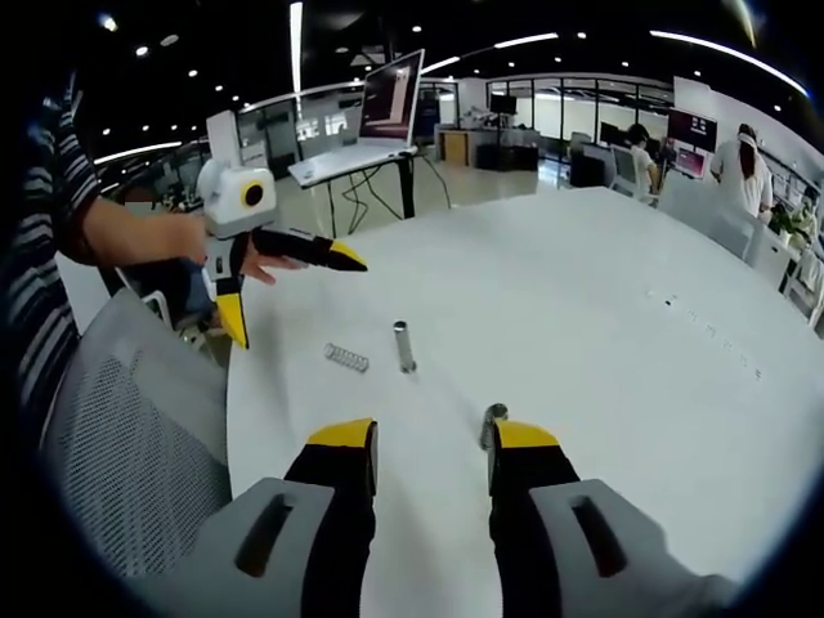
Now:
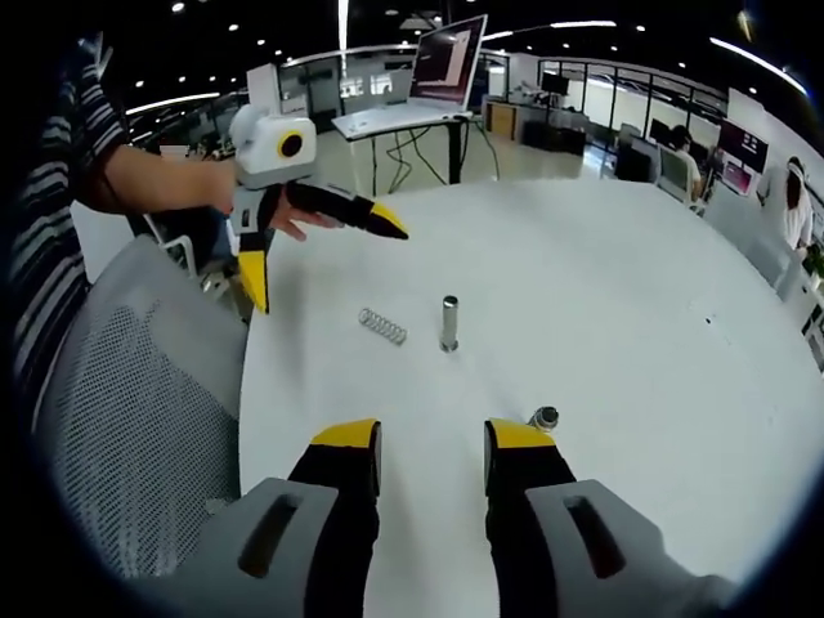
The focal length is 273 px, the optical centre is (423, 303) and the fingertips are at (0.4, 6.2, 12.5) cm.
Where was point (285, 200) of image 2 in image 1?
[252, 247]
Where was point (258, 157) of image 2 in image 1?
[225, 208]
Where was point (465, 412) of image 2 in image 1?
[429, 427]
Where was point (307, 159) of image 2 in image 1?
[268, 206]
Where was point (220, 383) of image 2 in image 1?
[206, 427]
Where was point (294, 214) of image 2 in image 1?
[261, 260]
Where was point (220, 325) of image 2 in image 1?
[201, 370]
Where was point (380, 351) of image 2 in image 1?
[347, 380]
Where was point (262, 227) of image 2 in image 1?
[234, 272]
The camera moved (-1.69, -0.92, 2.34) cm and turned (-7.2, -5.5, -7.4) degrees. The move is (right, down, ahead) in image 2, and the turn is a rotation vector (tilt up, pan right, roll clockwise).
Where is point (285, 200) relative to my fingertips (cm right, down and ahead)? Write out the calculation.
Match in image 1: (252, 247)
Lens distortion: too large to triangulate
Estimated depth ~ 24.8 cm
Right of the camera ~ -14.7 cm
Down from the camera ~ -11.0 cm
From the fingertips = (right, down, depth) - fingertips = (-14.7, -11.0, 24.8) - (0.4, 6.2, 12.5) = (-15.1, -17.2, 12.3) cm
Would closing now pinch that exact spot? no
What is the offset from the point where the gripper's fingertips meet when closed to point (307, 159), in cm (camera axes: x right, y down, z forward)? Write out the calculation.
Match in image 1: (268, 206)
Lens distortion: too large to triangulate
Estimated depth ~ 20.6 cm
Right of the camera ~ -10.6 cm
Down from the camera ~ -13.1 cm
From the fingertips = (right, down, depth) - fingertips = (-10.6, -13.1, 20.6) - (0.4, 6.2, 12.5) = (-11.0, -19.3, 8.1) cm
Would closing now pinch that exact spot? no
